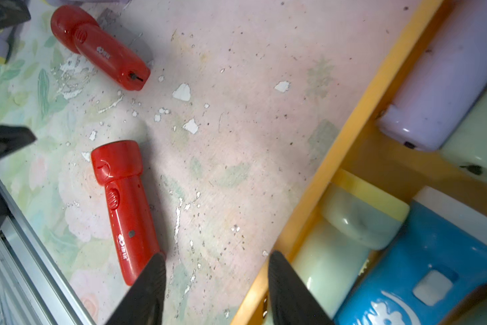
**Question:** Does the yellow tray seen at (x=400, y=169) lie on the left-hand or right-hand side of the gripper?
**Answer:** Right

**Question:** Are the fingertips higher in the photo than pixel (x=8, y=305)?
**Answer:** Yes

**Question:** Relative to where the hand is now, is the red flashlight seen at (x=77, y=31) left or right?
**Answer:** Left

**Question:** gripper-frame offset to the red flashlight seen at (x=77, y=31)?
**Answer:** 14.5 cm left; 7.1 cm up; 19.8 cm forward

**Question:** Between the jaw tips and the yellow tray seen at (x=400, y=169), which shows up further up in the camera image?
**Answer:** The yellow tray seen at (x=400, y=169)

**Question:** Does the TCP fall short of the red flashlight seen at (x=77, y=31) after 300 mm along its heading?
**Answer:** No

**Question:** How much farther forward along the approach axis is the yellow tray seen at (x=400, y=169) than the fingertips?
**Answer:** Around 7.5 cm

